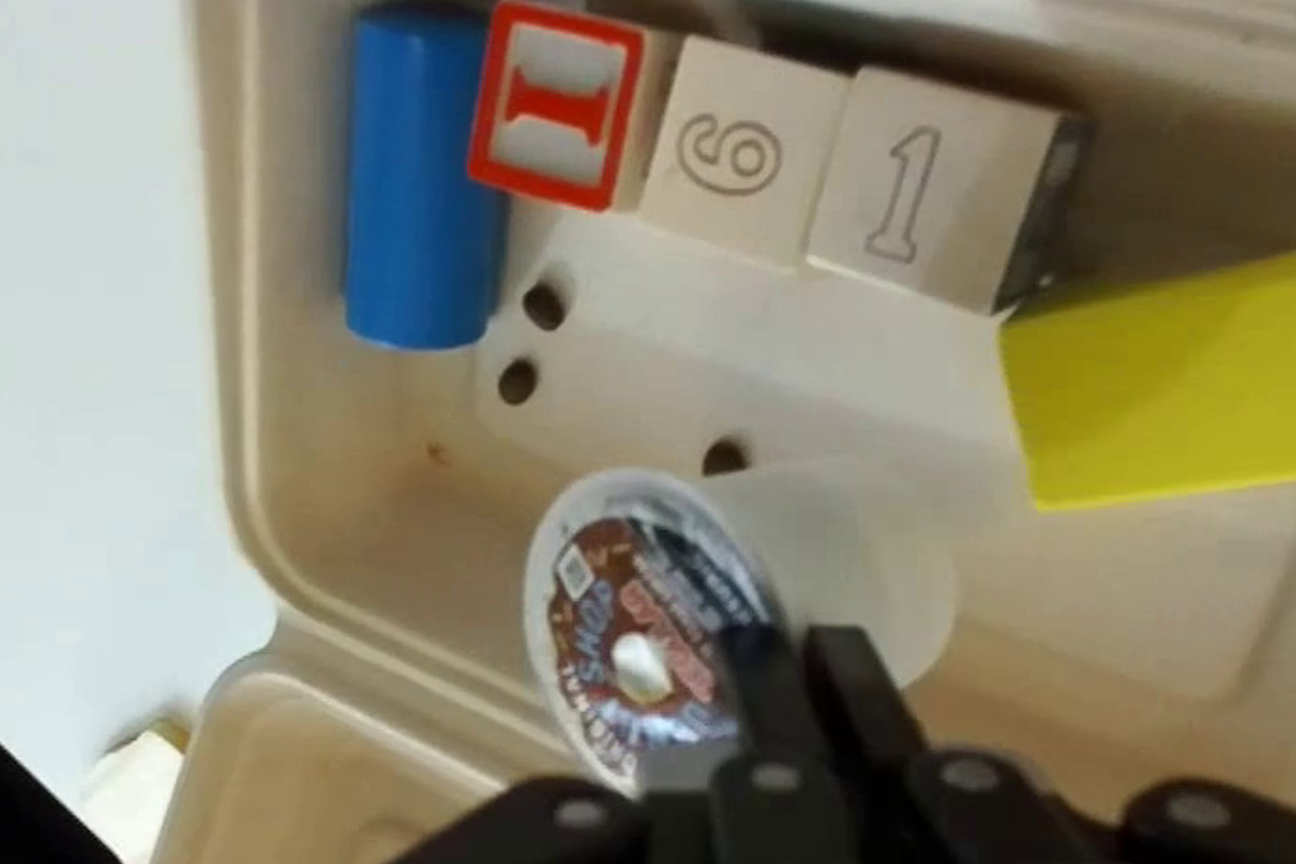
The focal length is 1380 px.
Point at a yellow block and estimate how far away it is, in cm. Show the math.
Location: (1266, 360)
Endpoints: (1241, 265), (1273, 484)
Size in pixels = sqrt((1273 - 1241)**2 + (484 - 265)**2) = 221 px
Physical size ~ 3.0 cm
Depth = focal length * physical size / size in pixels = 1380 * 3.0 / 221 = 18.7 cm
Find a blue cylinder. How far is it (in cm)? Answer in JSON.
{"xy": [421, 184], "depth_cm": 26.2}
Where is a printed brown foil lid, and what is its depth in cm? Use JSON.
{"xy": [619, 623], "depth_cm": 17.1}
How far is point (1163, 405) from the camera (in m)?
0.20
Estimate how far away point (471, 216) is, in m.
0.27
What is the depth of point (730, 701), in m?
0.15
